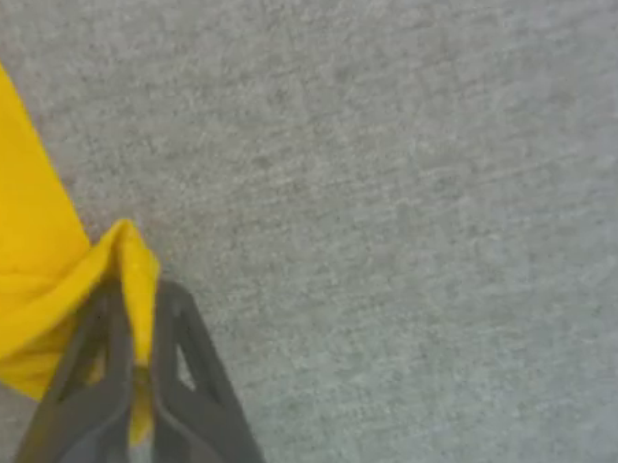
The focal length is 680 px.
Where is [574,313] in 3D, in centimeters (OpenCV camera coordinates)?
(4.1, 1.3, 12.3)

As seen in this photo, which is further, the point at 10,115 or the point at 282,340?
the point at 282,340

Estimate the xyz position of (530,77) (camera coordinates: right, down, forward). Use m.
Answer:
(0.031, -0.023, 0.112)

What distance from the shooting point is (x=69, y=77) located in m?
0.09

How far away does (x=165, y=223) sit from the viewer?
0.10 m

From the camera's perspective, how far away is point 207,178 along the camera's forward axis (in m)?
0.10

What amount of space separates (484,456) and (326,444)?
27 millimetres

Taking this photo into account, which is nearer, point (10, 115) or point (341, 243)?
point (10, 115)

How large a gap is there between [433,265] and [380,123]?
0.02m

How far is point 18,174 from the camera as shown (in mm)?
90

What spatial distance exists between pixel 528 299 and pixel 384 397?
0.089 ft

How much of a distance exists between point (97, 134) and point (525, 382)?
0.262 ft

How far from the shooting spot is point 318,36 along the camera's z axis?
0.10 metres

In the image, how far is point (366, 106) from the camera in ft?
0.35

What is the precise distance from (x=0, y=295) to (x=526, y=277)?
8.1 centimetres

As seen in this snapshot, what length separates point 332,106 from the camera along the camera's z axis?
104 millimetres

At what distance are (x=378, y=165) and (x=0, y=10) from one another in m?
0.06

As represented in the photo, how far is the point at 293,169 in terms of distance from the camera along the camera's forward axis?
0.343 feet

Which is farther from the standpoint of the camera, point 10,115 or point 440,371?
point 440,371

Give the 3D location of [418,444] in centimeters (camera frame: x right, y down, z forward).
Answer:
(1.7, 3.5, 12.0)

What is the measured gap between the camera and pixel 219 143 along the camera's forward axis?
0.10m
